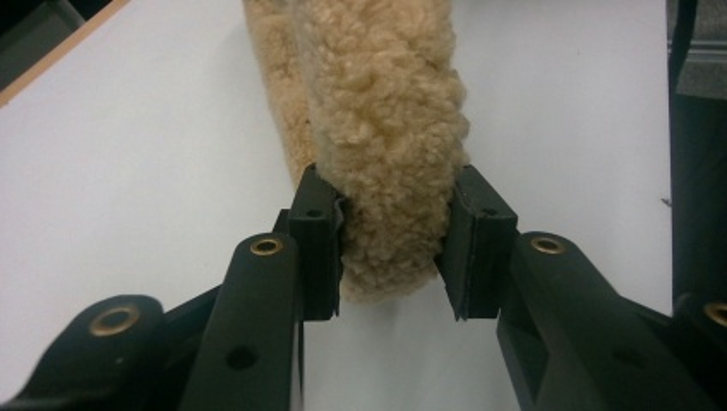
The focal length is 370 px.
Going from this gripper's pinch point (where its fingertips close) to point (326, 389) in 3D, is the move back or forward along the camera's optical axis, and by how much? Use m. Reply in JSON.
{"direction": "forward", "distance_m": 0.033}

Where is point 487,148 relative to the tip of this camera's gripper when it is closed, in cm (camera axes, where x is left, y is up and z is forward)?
(-5.8, 2.5, 8.0)

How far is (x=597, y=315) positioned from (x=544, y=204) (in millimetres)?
112

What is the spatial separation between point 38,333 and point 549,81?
0.30 metres

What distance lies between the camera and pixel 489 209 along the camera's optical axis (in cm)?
8.5

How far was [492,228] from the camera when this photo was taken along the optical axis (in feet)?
0.27

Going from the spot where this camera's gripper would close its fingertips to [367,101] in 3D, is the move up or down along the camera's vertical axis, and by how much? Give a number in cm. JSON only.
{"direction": "up", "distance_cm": 2.0}

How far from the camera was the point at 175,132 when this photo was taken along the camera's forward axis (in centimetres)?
25.9

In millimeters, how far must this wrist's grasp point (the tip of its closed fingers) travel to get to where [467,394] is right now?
80

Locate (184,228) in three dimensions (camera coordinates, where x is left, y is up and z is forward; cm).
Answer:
(9.9, -1.3, 20.5)

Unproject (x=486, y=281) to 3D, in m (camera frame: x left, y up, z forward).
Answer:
(-0.029, -0.018, 0.087)

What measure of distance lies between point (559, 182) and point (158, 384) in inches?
6.58

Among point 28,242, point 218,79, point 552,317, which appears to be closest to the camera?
point 552,317

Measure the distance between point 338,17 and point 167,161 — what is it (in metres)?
0.20

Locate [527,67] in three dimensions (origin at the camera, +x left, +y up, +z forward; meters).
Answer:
(-0.094, 0.080, 0.214)

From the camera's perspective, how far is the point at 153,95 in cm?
29.6

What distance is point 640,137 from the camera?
0.17 m

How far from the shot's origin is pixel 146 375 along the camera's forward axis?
0.06 metres

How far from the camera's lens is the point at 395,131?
88 mm

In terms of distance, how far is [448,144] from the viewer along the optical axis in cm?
9.1

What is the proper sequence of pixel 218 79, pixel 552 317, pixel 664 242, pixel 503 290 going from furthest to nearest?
pixel 218 79 → pixel 664 242 → pixel 503 290 → pixel 552 317

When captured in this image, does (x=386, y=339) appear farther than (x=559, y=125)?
No

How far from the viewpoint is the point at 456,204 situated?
0.301 feet

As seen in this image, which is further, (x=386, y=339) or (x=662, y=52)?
(x=662, y=52)

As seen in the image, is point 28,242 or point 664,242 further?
point 28,242

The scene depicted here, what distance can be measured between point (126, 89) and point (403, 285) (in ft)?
1.05

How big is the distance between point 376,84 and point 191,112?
0.744ft
